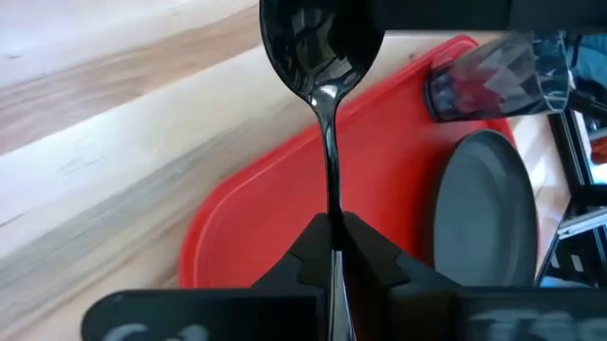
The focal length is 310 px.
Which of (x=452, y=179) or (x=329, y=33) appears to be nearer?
(x=329, y=33)

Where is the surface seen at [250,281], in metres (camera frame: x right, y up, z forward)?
(-0.041, -0.080, 0.226)

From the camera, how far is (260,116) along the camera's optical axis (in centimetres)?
23.9

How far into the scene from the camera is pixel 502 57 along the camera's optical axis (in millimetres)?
278

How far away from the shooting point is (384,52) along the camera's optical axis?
0.325 meters

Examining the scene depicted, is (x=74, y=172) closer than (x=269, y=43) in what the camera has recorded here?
No

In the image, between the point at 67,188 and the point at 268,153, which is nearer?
the point at 67,188

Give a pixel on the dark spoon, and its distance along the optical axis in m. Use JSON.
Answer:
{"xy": [329, 114], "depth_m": 0.099}

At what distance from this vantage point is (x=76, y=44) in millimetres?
175

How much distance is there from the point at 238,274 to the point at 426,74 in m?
0.295

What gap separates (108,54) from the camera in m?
0.184

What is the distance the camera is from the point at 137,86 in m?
0.192

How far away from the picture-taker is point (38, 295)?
6.32 inches

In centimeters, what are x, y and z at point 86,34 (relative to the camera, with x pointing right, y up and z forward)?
(-12.9, 8.2, 17.8)

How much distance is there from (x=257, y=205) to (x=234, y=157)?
1.54 inches

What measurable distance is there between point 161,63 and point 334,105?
15.4 cm

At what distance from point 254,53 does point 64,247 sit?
0.586 feet

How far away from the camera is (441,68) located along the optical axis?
0.343 metres
